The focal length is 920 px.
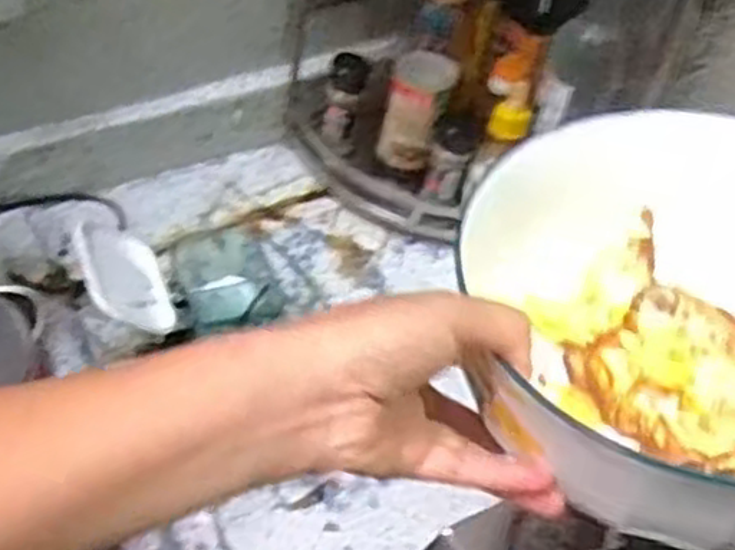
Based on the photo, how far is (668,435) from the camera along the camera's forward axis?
0.398 metres

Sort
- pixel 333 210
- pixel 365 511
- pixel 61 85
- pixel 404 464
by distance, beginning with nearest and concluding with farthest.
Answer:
pixel 404 464
pixel 365 511
pixel 61 85
pixel 333 210

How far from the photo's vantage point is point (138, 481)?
27.3 cm

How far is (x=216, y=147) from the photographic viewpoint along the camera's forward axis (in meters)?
0.981

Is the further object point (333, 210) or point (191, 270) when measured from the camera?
point (333, 210)

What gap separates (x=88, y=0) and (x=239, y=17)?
0.505 feet

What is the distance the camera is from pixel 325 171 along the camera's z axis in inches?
38.44

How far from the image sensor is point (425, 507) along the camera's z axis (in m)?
0.751

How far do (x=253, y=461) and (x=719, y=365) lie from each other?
226 mm

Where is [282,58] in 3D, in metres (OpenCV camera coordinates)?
(-0.090, -0.220, 0.950)

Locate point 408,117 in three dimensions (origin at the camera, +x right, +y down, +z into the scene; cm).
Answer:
(3.6, -14.8, 89.4)

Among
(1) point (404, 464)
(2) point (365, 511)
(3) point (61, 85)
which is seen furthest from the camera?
(3) point (61, 85)

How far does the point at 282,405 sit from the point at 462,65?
0.711m

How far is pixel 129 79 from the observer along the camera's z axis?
0.886 metres

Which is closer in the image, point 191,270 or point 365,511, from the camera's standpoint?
point 365,511

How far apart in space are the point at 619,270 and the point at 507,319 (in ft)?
0.443

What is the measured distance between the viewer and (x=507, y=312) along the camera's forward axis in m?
0.329

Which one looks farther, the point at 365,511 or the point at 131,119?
the point at 131,119

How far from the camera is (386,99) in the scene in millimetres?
920

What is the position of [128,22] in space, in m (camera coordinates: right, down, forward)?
(-0.221, -0.231, 0.841)

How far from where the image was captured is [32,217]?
2.883 ft

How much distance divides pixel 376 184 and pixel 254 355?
0.675 m

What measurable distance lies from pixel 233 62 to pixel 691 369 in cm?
63.9
